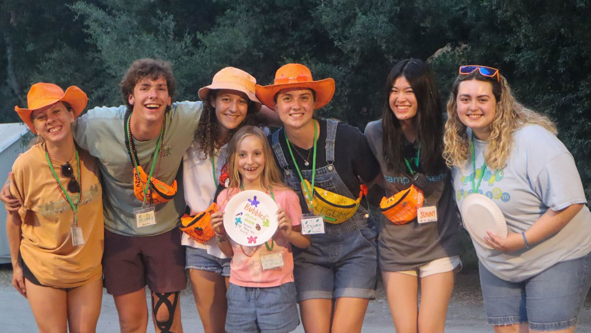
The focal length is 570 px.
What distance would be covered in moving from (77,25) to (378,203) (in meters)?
10.7

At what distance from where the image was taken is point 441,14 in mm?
8805

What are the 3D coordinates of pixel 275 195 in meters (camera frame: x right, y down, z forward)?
(-0.13, 0.19, 3.71)

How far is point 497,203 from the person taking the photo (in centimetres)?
327

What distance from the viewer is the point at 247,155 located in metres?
3.69

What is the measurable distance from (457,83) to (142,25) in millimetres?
7874

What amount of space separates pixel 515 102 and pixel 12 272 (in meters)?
10.3

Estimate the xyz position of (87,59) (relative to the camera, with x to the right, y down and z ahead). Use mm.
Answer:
(-4300, -2208, 11859)

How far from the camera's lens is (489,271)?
352 cm

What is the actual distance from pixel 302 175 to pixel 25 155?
6.16ft

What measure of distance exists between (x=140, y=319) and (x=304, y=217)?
1.49m

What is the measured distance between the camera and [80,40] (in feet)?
42.1

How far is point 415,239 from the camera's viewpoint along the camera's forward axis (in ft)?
12.3

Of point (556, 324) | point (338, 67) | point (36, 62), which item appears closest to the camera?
point (556, 324)

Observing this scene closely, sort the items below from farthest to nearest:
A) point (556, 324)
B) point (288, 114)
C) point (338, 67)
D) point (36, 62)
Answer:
point (36, 62)
point (338, 67)
point (288, 114)
point (556, 324)

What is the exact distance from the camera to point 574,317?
10.6ft

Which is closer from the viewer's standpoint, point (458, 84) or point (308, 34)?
point (458, 84)

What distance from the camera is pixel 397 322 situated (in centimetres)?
370

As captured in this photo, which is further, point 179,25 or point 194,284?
point 179,25

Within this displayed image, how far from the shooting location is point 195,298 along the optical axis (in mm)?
4043

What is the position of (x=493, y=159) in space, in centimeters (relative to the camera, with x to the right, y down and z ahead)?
(113, -4, 329)

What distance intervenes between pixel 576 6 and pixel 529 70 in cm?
106

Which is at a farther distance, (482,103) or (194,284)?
(194,284)
